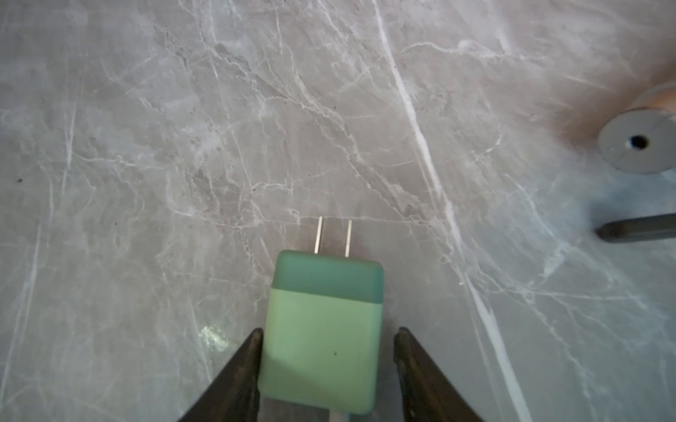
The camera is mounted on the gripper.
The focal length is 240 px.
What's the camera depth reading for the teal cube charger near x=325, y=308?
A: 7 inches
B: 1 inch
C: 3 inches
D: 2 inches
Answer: C
